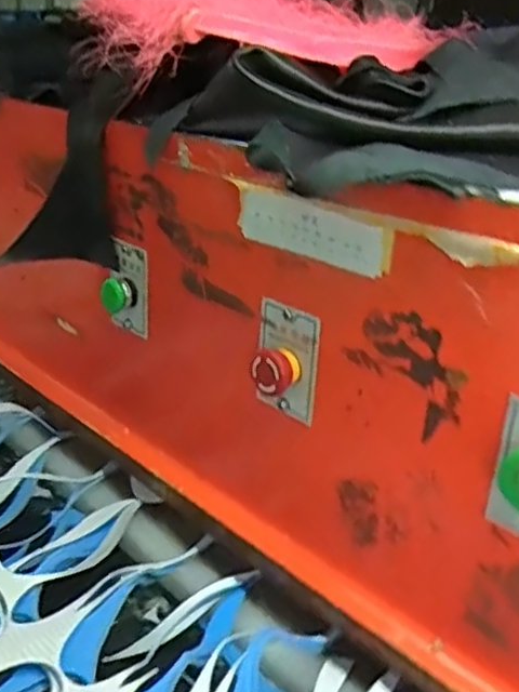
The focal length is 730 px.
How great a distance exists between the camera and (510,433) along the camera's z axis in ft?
1.468

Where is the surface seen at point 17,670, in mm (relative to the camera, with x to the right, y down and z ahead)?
(-180, 242, 538)

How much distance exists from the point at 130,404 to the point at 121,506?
161mm

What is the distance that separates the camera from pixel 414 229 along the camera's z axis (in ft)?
1.545

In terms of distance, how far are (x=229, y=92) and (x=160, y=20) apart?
78 millimetres

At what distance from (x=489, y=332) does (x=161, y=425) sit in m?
0.477

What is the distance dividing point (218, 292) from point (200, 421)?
21.7cm

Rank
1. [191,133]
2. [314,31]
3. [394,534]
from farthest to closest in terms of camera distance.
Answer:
[314,31] > [191,133] > [394,534]

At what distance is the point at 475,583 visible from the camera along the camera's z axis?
0.504 m

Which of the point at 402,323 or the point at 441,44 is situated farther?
the point at 441,44

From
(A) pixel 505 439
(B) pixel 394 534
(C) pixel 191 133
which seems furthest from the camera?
(C) pixel 191 133

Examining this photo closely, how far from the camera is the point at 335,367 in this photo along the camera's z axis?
21.50 inches

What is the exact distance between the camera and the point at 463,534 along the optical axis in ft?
1.661

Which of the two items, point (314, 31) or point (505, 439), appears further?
point (314, 31)

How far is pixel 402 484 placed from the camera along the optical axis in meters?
0.532

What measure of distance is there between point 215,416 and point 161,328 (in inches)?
4.30

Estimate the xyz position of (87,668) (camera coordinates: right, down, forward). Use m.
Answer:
(-0.132, 0.247, 0.553)

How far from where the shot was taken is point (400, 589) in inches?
21.78

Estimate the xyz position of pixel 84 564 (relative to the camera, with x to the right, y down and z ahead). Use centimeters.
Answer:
(-15.7, 19.7, 65.2)

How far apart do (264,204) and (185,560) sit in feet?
1.182

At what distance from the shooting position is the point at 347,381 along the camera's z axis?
541mm

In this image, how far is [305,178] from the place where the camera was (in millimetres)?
457

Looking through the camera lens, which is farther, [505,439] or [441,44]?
[441,44]
